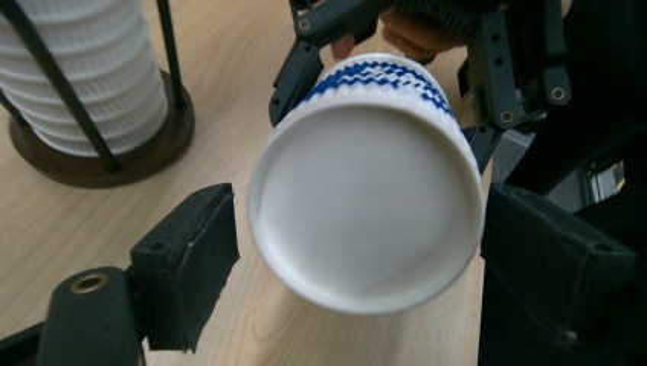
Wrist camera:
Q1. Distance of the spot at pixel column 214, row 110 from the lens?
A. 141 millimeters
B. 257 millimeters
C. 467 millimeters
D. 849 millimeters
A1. B

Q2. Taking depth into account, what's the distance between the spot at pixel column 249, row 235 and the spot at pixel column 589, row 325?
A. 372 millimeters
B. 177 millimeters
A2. B

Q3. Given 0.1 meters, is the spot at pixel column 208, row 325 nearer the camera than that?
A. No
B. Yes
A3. A

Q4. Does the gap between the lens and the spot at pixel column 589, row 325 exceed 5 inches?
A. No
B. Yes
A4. A

